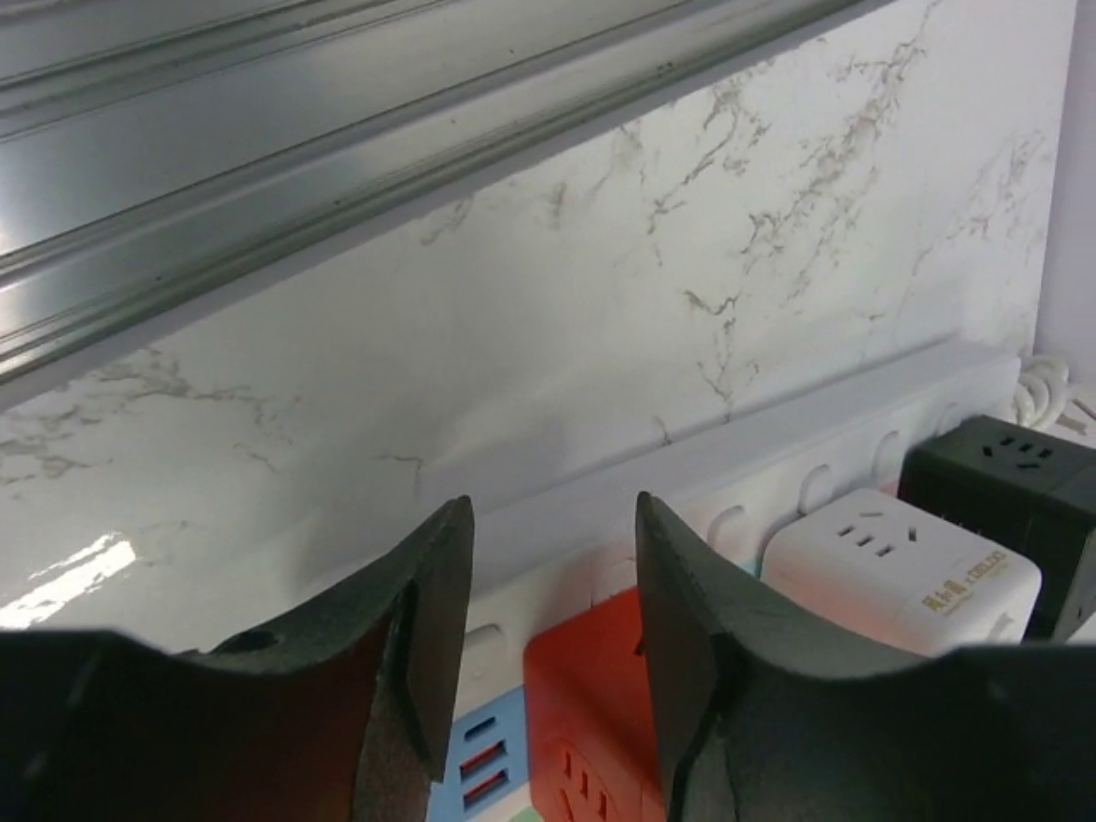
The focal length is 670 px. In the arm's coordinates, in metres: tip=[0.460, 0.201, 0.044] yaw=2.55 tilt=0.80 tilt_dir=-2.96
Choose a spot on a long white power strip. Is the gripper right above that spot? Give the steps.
Long white power strip: pixel (557, 548)
Going straight down, the gripper lands at: (483, 455)
Offset right in the picture ~ 0.003 m
Offset up in the picture ~ -0.016 m
Picture right, in the arm's axes = (cos(yaw), sin(yaw)) = (cos(2.55), sin(2.55)) = (-0.830, 0.558)
Picture up, in the arm's axes = (-sin(yaw), cos(yaw)) = (-0.558, -0.830)
Move = offset right * picture right + offset up * picture up = 0.003 * (-0.830, 0.558) + (-0.016) * (-0.558, -0.830) = (0.006, 0.015) m
Goal = tip + move = (0.460, 0.201) + (0.006, 0.015) = (0.466, 0.216) m
Distance to move = sqrt(0.006**2 + 0.015**2) = 0.016 m
Lined up (within 0.02 m)? 0.016 < 0.02, so yes
